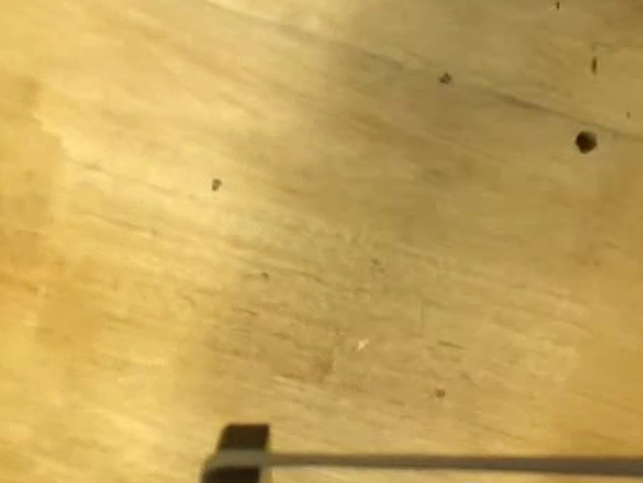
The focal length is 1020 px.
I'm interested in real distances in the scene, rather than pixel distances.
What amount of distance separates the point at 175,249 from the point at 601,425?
219 mm

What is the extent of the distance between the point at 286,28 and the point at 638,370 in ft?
0.741

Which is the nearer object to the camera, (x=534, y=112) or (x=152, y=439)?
(x=534, y=112)

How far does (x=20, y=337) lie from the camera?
49.5 centimetres

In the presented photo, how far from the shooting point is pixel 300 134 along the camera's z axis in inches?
18.48

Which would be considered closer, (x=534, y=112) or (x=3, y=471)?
(x=534, y=112)

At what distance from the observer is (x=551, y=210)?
46.6 cm

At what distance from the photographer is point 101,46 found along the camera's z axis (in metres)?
0.471

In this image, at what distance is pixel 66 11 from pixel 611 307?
0.281 m

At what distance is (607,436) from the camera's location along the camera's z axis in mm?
480

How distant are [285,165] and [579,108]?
0.134 metres

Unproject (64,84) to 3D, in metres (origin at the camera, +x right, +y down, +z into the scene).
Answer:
(-0.116, -0.070, 0.475)

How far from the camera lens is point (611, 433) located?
0.480 metres

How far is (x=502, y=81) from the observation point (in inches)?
18.06

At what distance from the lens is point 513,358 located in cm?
47.8

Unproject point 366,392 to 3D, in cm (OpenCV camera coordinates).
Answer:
(2.2, 7.3, 48.6)

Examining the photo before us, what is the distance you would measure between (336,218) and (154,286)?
93 millimetres

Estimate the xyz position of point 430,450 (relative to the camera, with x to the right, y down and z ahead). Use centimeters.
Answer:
(5.3, 10.1, 48.8)

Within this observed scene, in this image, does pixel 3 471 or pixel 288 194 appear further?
pixel 3 471

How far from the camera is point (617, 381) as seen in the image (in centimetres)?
47.6

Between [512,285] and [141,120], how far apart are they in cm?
18.6
